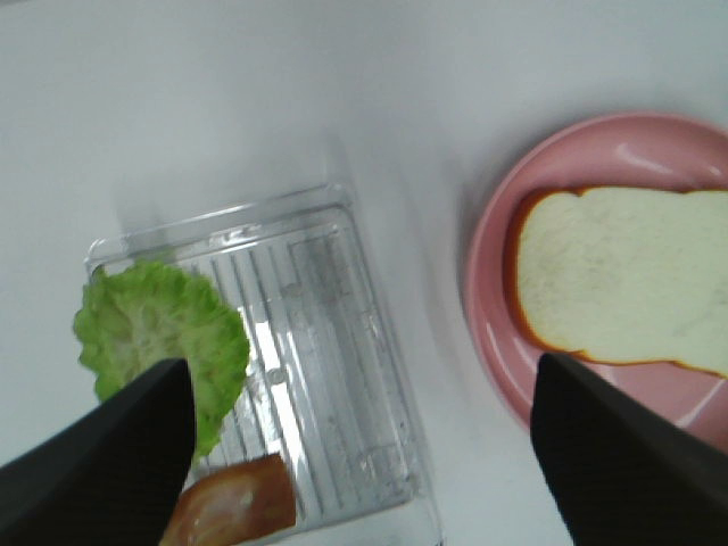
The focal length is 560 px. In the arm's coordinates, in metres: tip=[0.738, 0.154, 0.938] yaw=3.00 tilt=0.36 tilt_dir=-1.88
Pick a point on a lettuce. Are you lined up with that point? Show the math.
Lettuce: pixel (155, 312)
Going straight down, the gripper lands at: (331, 298)
Error right in the image ≈ -0.095 m
Error up in the image ≈ -0.006 m
Image right, in the arm's axes = (cos(yaw), sin(yaw)) = (cos(3.00), sin(3.00)) = (-0.990, 0.141)
Image up, in the arm's axes = (-sin(yaw), cos(yaw)) = (-0.141, -0.990)
Move = error right * image right + error up * image up = -0.095 * (-0.990, 0.141) + (-0.006) * (-0.141, -0.990) = (0.095, -0.007) m
Target = tip + move = (0.738, 0.154) + (0.095, -0.007) = (0.833, 0.147) m
Distance to move = sqrt(0.095^2 + (-0.007)^2) = 0.095 m
Lined up (within 0.02 m)? 0.095 >= 0.02, so no
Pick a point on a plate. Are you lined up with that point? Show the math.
Plate: pixel (658, 150)
Going straight down, the gripper lands at: (331, 298)
Error right in the image ≈ 0.188 m
Error up in the image ≈ 0.090 m
Image right, in the arm's axes = (cos(yaw), sin(yaw)) = (cos(3.00), sin(3.00)) = (-0.990, 0.141)
Image up, in the arm's axes = (-sin(yaw), cos(yaw)) = (-0.141, -0.990)
Move = error right * image right + error up * image up = 0.188 * (-0.990, 0.141) + 0.090 * (-0.141, -0.990) = (-0.199, -0.063) m
Target = tip + move = (0.738, 0.154) + (-0.199, -0.063) = (0.539, 0.091) m
Distance to move = sqrt((-0.199)^2 + (-0.063)^2) = 0.209 m
Lined up (within 0.02 m)? 0.209 >= 0.02, so no
